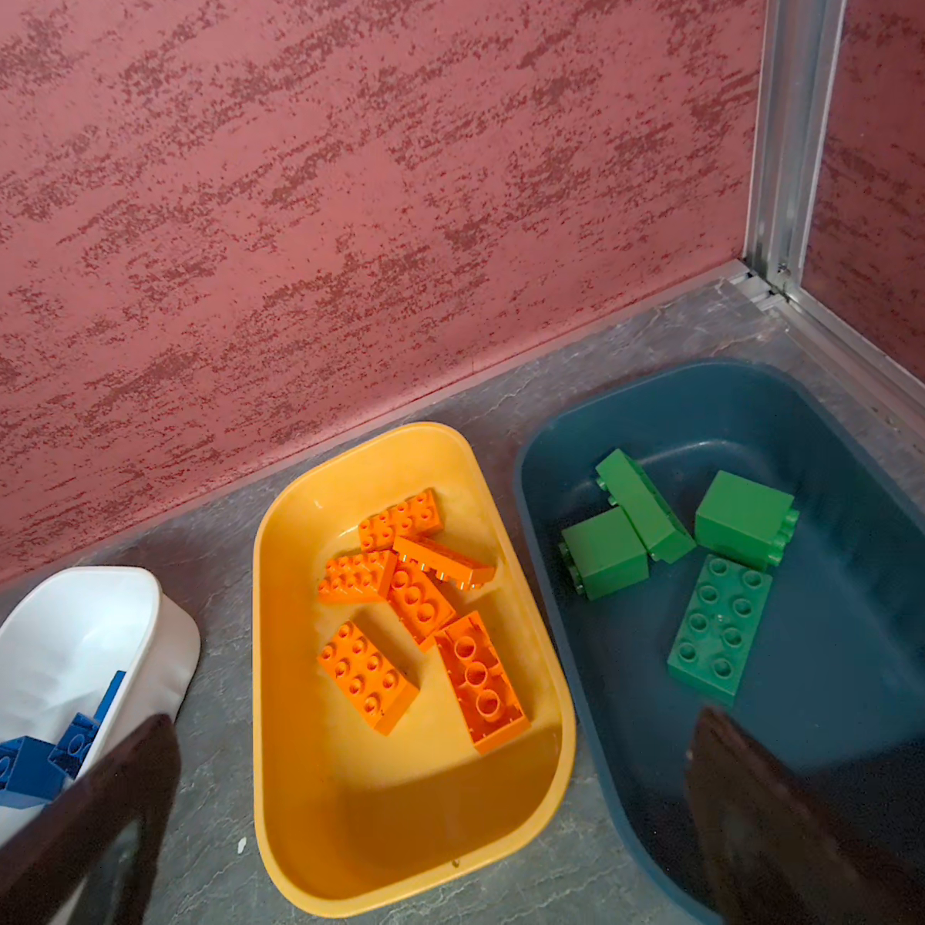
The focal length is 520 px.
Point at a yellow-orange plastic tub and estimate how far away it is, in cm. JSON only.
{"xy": [381, 814], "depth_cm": 28.8}
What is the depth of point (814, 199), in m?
0.415
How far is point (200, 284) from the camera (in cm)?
39.9
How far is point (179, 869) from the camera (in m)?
0.317
